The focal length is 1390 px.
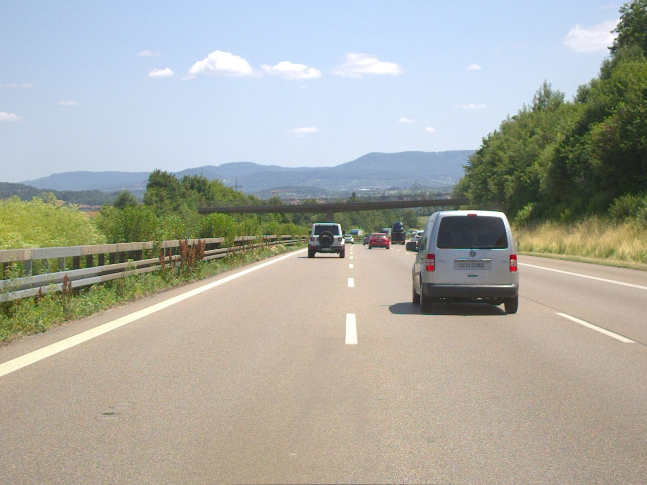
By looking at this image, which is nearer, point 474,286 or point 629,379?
point 629,379

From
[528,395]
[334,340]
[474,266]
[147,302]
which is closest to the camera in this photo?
[528,395]

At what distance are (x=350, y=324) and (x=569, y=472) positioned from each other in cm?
1249

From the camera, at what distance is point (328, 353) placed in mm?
16506

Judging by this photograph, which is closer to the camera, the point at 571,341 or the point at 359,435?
the point at 359,435

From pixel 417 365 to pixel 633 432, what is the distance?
16.8ft

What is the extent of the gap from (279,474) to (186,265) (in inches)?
1147

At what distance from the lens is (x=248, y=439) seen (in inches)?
387

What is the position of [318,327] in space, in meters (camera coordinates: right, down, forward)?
(-0.08, 1.26, 20.52)

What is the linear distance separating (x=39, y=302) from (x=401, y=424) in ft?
33.8

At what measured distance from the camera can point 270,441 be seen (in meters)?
9.79

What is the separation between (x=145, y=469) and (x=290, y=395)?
12.5 ft

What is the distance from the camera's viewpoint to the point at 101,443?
9657 mm

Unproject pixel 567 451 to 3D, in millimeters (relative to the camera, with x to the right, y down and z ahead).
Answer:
(1677, 1424, 9508)

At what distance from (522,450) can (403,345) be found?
320 inches

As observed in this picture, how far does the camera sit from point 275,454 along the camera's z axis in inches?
364

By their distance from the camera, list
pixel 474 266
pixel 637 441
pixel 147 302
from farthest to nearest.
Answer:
pixel 147 302 → pixel 474 266 → pixel 637 441

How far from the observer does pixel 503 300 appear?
2323 centimetres

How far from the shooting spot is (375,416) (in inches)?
436

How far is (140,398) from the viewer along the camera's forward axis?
12076 millimetres

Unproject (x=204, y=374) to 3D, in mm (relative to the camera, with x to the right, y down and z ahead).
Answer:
(-1205, 1331, 14095)

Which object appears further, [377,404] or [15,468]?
[377,404]

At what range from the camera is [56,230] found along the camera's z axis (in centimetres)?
2548
